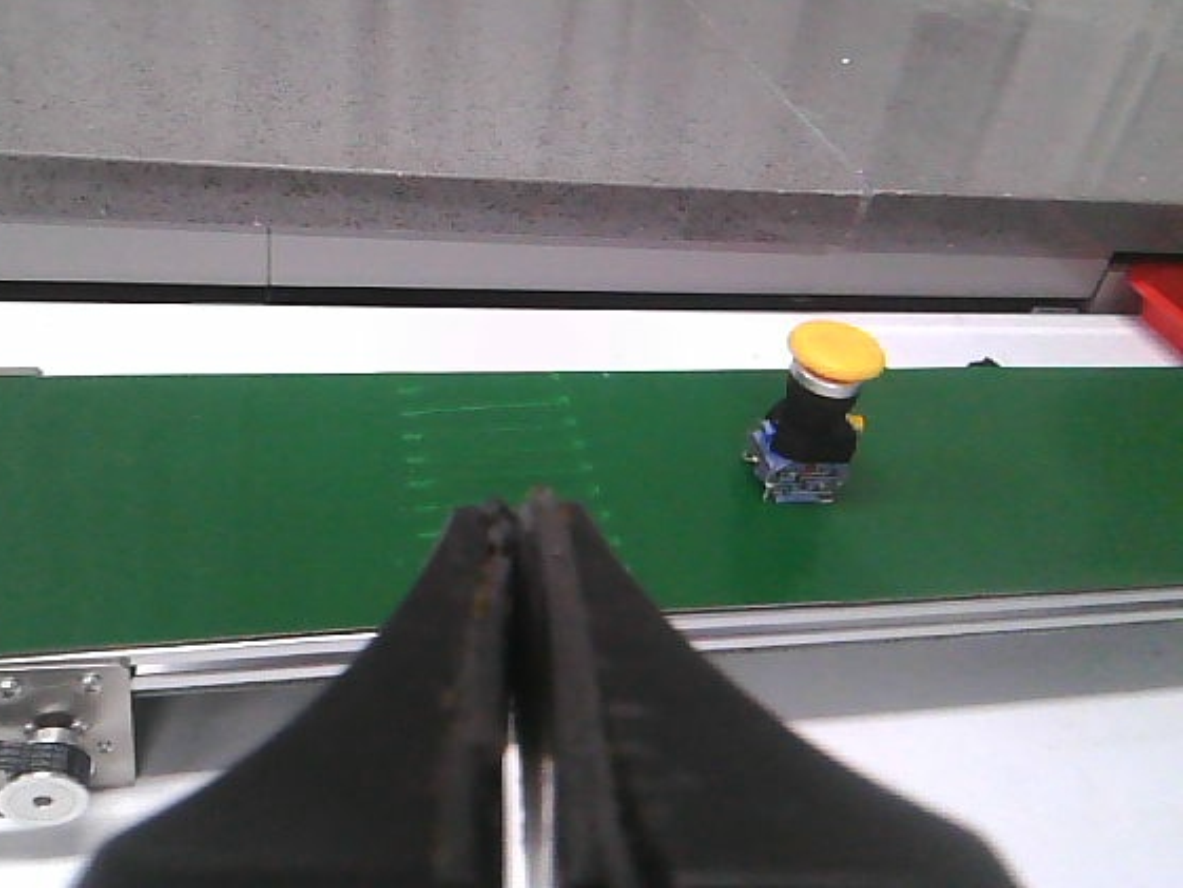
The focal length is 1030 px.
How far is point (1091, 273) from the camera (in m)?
0.744
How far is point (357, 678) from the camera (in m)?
0.080
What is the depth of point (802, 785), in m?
0.064
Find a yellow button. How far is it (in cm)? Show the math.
Position in the image: (838, 351)
Opposite edges: (793, 352), (882, 352)
Size in pixels = 882 - 793 = 89 px
Real size ≈ 3.6 cm
Distance = focal length * real size / size in pixels = 1030 * 3.6 / 89 = 41.7 cm
